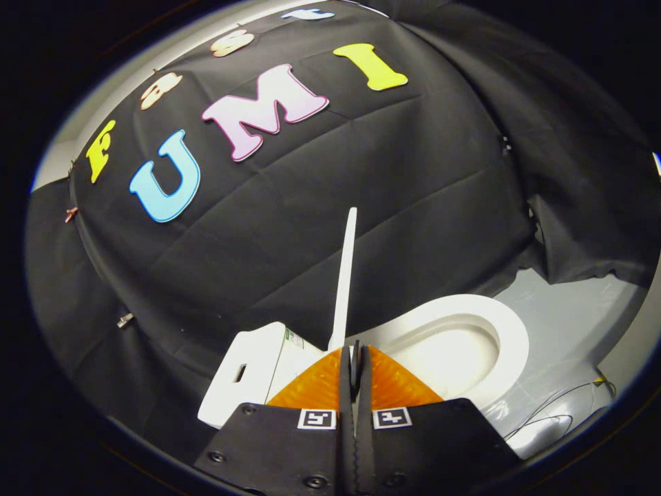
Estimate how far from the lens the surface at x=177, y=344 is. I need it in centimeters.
Approx. 76.7 centimeters.

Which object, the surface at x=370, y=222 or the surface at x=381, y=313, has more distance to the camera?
The surface at x=381, y=313.

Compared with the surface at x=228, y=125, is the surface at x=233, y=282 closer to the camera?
Nope.

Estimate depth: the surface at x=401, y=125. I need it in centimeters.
Approx. 59.0 centimeters.

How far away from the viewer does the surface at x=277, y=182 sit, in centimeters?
Approx. 63.5 centimeters.

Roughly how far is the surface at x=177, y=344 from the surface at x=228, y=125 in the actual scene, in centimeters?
Approx. 102.7 centimeters.

